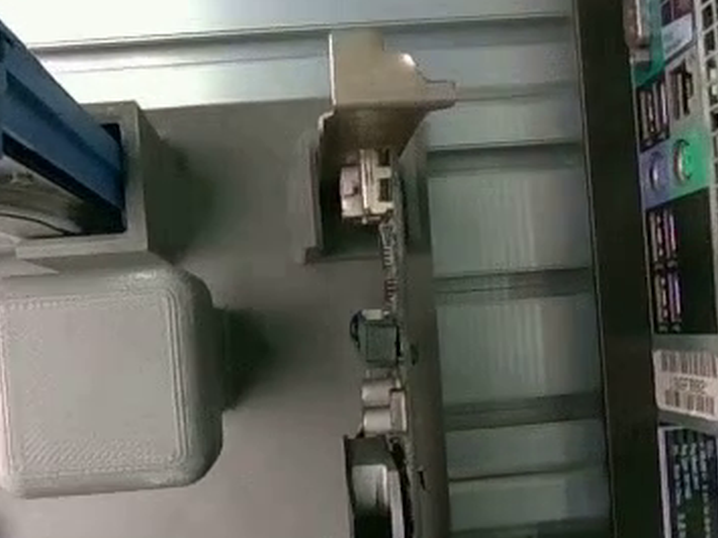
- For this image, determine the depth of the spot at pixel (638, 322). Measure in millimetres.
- 237 mm from the camera.
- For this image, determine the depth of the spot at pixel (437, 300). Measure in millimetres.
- 252 mm from the camera.
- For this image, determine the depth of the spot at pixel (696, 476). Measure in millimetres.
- 234 mm from the camera.
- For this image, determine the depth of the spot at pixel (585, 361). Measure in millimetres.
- 251 mm from the camera.
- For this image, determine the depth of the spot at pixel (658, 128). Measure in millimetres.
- 226 mm from the camera.
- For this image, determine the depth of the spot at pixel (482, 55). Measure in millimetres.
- 258 mm from the camera.
